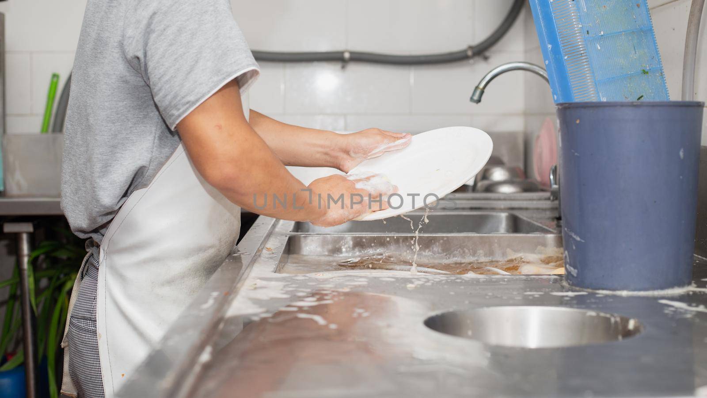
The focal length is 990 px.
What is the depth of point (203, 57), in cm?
138.6
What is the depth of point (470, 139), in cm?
174.6
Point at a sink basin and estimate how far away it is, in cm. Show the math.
Position in the image: (428, 254)
Edges: (284, 254), (560, 254)
Apparent span = 560 - 284 = 276 px
Real span: about 53.3 cm
Depth = focal length * real span / apparent span = 990 * 53.3 / 276 = 191.2 cm
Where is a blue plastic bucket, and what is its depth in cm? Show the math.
Position in the image: (629, 193)
Edges: (626, 289), (632, 103)
Apparent span = sqrt((632 - 626)^2 + (289 - 103)^2) = 186 px
Real span: about 25.9 cm
Depth = focal length * real span / apparent span = 990 * 25.9 / 186 = 137.9 cm
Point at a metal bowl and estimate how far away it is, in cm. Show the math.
Position in the image: (508, 186)
Edges: (477, 187), (539, 185)
Apparent span = sqrt((539 - 477)^2 + (187 - 185)^2) = 62 px
Real span: about 16.1 cm
Depth = focal length * real span / apparent span = 990 * 16.1 / 62 = 257.1 cm
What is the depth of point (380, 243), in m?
1.95
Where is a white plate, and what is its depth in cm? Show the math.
Position in the image: (429, 166)
Edges: (361, 219), (490, 138)
Apparent span = sqrt((490 - 361)^2 + (219 - 138)^2) = 152 px
Real span: about 26.7 cm
Depth = focal length * real span / apparent span = 990 * 26.7 / 152 = 173.9 cm
